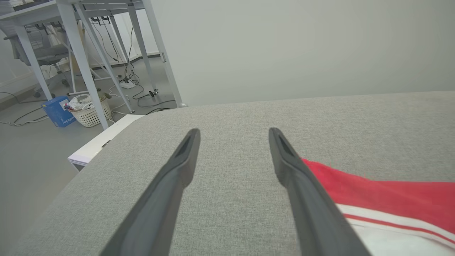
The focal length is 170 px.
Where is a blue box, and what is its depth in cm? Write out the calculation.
Pixel: (62, 117)
Endpoints: (53, 98), (66, 125)
Span in pixels = √((66 - 53)² + (125 - 98)²) = 30 px
True span ≈ 22.4 cm
Depth = focal length × true span / span in pixels = 170 × 22.4 / 30 = 126.9 cm
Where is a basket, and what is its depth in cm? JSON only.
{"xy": [86, 116], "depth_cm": 120.4}
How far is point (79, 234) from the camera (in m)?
0.21
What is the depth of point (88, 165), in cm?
33.6
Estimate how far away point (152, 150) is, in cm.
32.1
